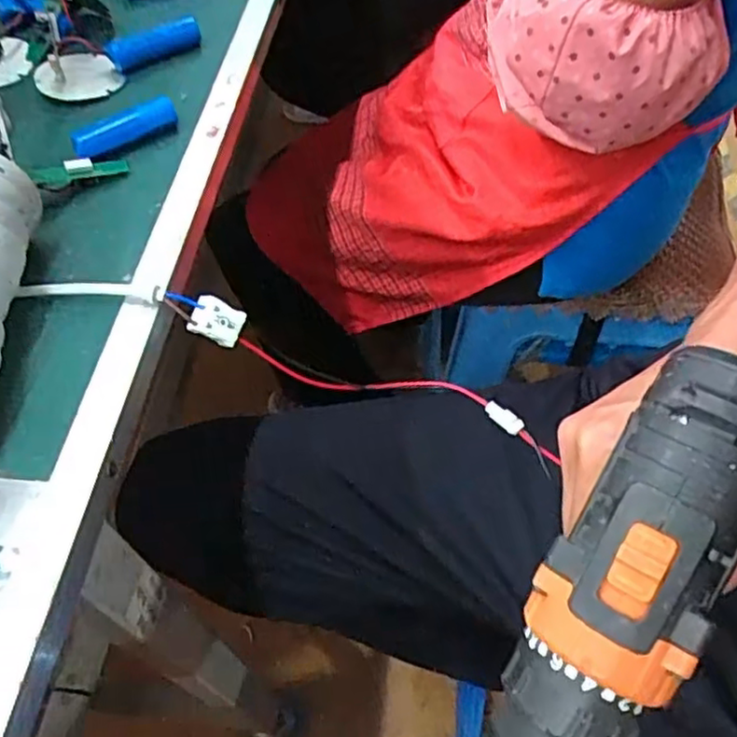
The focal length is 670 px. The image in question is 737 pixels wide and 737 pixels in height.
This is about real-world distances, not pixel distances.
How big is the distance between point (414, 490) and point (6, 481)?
0.825ft

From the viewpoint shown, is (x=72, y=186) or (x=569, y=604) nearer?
(x=569, y=604)

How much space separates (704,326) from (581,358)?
446 millimetres

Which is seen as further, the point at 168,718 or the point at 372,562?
the point at 168,718

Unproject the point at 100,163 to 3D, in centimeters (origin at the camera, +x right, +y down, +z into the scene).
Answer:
(-16.9, -12.9, 42.3)

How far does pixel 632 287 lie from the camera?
67.8cm

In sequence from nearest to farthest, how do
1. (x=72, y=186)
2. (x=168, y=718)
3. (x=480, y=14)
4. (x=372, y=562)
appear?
1. (x=72, y=186)
2. (x=372, y=562)
3. (x=480, y=14)
4. (x=168, y=718)

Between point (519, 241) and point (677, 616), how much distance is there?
427 mm

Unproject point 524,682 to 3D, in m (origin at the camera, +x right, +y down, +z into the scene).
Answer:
(0.052, 0.105, 0.225)

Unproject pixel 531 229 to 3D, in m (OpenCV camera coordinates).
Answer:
(0.140, -0.120, 0.576)

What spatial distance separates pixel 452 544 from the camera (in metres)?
0.448

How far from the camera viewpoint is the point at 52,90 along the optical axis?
475mm

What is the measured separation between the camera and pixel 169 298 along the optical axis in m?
0.358

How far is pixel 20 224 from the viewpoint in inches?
13.86

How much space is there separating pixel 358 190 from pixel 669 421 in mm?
502

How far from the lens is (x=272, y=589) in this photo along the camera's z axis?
0.487m

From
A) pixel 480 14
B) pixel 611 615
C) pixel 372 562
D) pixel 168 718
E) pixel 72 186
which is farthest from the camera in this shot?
pixel 168 718

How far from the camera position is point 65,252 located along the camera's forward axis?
391 millimetres

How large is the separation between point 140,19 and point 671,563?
58.7 centimetres

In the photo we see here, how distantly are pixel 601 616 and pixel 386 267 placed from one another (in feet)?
1.635

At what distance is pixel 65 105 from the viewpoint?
0.471m

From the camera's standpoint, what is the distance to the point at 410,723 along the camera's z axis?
89.7cm

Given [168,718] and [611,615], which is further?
[168,718]
